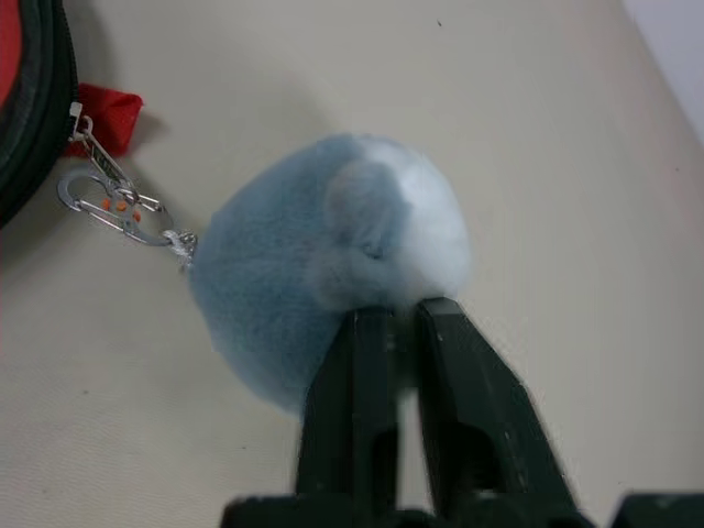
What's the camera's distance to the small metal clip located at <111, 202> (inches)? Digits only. 5.4
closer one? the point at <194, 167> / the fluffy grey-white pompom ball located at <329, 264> fluffy grey-white pompom ball located at <329, 264>
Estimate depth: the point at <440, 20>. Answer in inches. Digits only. 10.3
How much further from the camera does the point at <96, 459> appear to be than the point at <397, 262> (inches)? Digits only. 1.4
